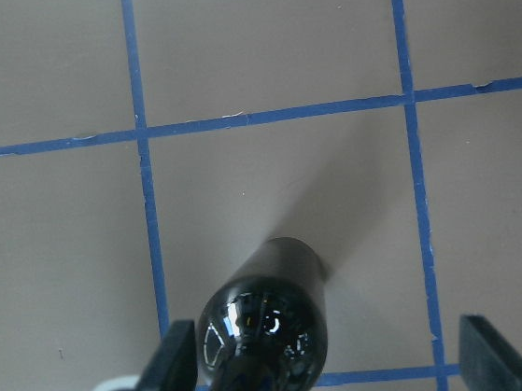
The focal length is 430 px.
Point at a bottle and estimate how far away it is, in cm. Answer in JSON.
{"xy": [262, 335], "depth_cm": 21.1}
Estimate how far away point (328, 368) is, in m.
0.380
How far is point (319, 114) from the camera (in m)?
0.379
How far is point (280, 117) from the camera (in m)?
0.382
